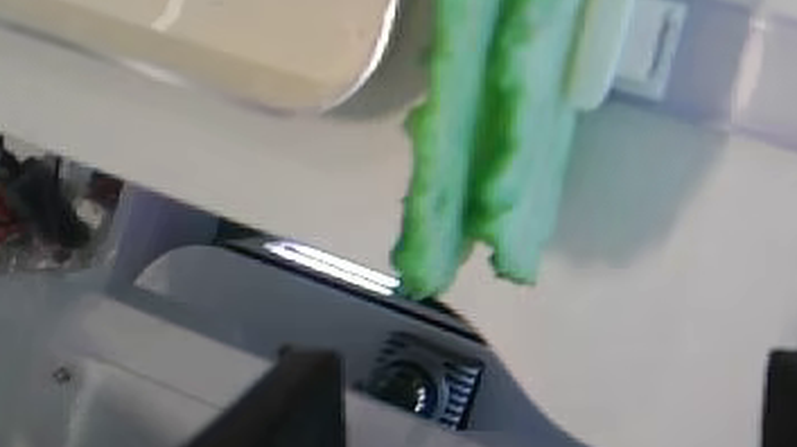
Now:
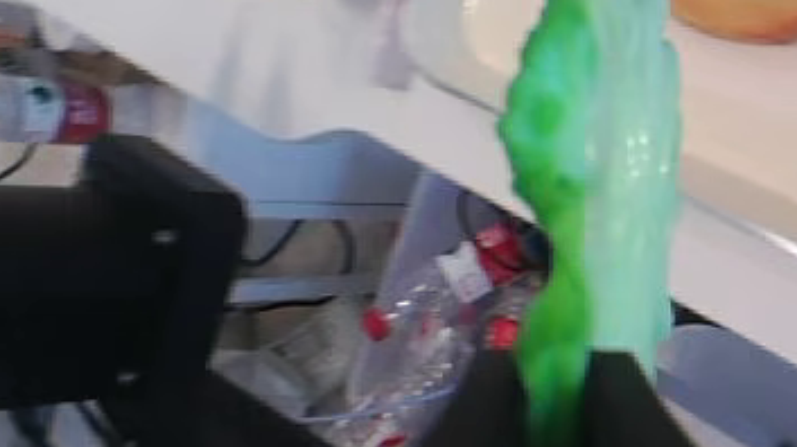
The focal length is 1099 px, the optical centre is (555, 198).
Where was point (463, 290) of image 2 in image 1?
out of view
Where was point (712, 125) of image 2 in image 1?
out of view
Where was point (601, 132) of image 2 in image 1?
out of view
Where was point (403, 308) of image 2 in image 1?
out of view
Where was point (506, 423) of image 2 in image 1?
on the gripper
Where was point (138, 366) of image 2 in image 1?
out of view
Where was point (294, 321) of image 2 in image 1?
out of view
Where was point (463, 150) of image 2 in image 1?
out of view
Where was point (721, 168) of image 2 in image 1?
out of view
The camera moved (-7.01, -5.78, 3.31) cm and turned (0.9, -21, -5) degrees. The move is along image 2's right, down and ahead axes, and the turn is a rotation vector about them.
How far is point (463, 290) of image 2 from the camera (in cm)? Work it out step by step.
In image 1: out of view, so can't triangulate
Estimated depth ~ 115.0 cm
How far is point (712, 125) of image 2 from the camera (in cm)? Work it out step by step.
In image 1: out of view, so can't triangulate
Estimated depth ~ 35.5 cm
